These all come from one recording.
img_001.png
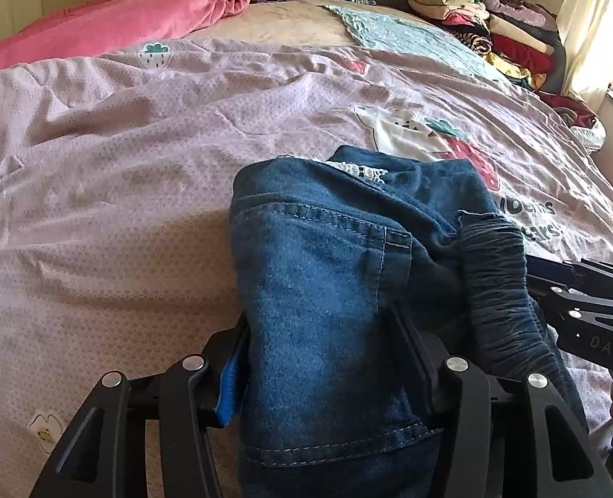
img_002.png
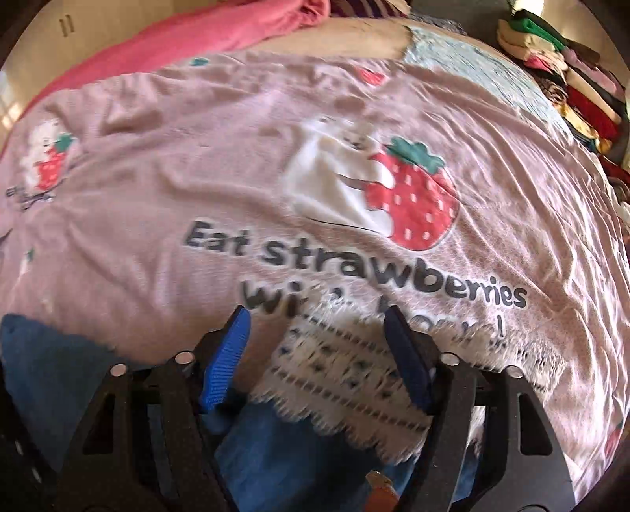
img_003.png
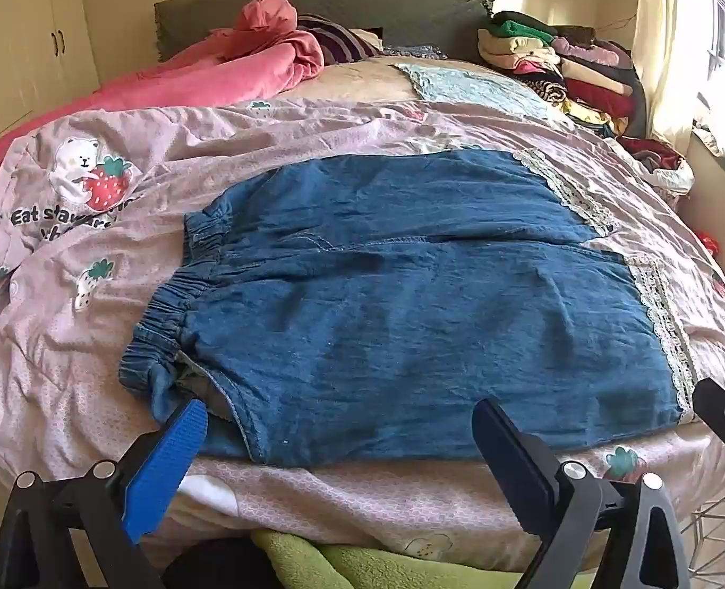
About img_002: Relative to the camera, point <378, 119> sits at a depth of 214 millimetres.
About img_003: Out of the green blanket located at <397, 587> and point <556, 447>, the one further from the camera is point <556, 447>.
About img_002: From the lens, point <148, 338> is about 127 millimetres away.
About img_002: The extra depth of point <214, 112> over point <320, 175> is 32 millimetres.
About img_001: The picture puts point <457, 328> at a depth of 105 millimetres.
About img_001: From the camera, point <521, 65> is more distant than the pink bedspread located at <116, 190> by 884 millimetres.
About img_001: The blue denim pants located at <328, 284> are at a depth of 109 millimetres.
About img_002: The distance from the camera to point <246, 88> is 266 millimetres.
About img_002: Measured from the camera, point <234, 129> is 214 millimetres away.
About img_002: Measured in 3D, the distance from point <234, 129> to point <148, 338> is 204 millimetres.
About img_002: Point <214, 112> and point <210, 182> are 99 millimetres apart.
